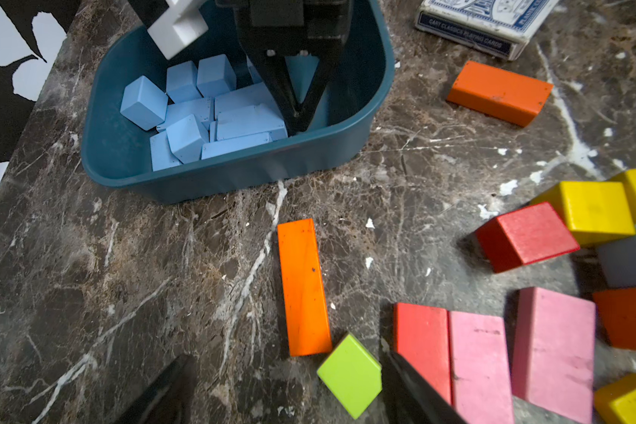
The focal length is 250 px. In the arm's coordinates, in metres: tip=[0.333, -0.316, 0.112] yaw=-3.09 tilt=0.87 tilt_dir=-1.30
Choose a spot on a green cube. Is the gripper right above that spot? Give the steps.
Green cube: at (349, 375)
Where the gripper would land: (315, 346)
Error right in the picture ≈ 0.021 m
Error up in the picture ≈ -0.013 m
Picture right, in the arm's axes = (cos(yaw), sin(yaw)) = (cos(-3.09), sin(-3.09)) = (-0.999, -0.052)
Picture up, in the arm's axes = (-sin(yaw), cos(yaw)) = (0.052, -0.999)
Move = error right × picture right + error up × picture up = 0.021 × (-0.999, -0.052) + (-0.013) × (0.052, -0.999) = (-0.022, 0.012) m
New position = tip + move = (0.333, -0.316) + (-0.022, 0.012) = (0.311, -0.304) m
Distance to move = √((-0.022)² + 0.012²) = 0.025 m
Lined up (within 0.02 m)? 0.025 ≥ 0.02, so no
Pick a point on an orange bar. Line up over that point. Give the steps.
Orange bar: at (302, 286)
Where the gripper would land: (315, 346)
Error right in the picture ≈ -0.007 m
Error up in the picture ≈ 0.037 m
Picture right, in the arm's axes = (cos(yaw), sin(yaw)) = (cos(-3.09), sin(-3.09)) = (-0.999, -0.052)
Picture up, in the arm's axes = (-sin(yaw), cos(yaw)) = (0.052, -0.999)
Move = error right × picture right + error up × picture up = -0.007 × (-0.999, -0.052) + 0.037 × (0.052, -0.999) = (0.009, -0.037) m
New position = tip + move = (0.333, -0.316) + (0.009, -0.037) = (0.342, -0.353) m
Distance to move = √(0.009² + (-0.037)²) = 0.038 m
Lined up before moving (within 0.02 m)? 0.038 ≥ 0.02, so no
